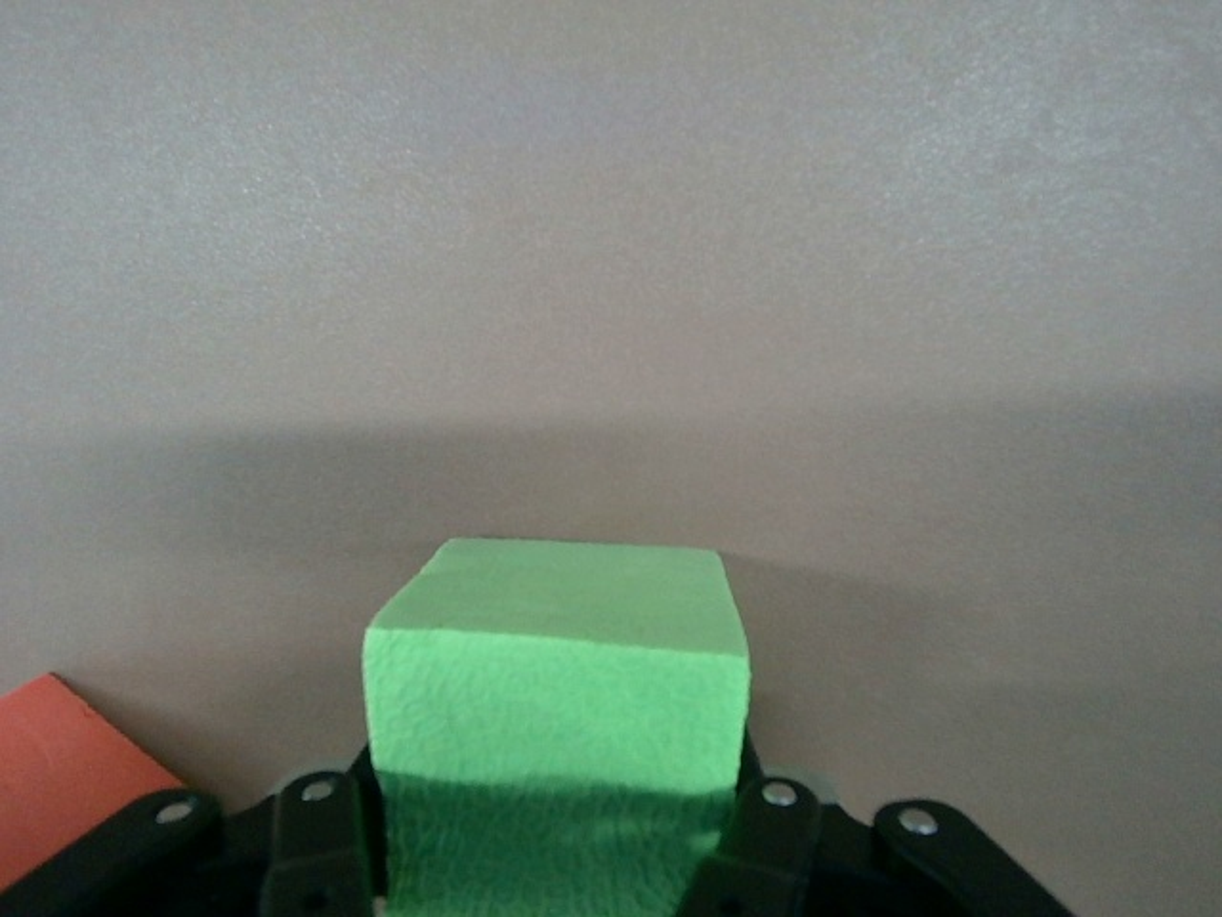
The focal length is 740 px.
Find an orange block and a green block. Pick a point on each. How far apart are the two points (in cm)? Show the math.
Orange block: at (69, 768), depth ≈ 17.7 cm
Green block: at (558, 686), depth ≈ 11.1 cm
Gap in the image plane ≈ 12.9 cm
Depth gap = 17.7 − 11.1 = 6.6 cm
Distance = √(gap in the image plane² + depth gap²) = √(12.9² + 6.6²) = 14.5 cm
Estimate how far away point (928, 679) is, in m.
0.16
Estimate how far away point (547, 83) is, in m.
0.14
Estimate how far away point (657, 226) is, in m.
0.15
